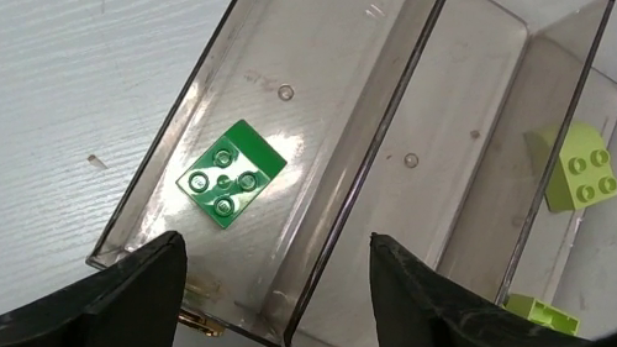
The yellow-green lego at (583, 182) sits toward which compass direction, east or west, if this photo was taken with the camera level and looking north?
East

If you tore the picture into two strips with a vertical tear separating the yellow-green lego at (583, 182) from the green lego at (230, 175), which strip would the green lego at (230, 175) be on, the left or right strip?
Left

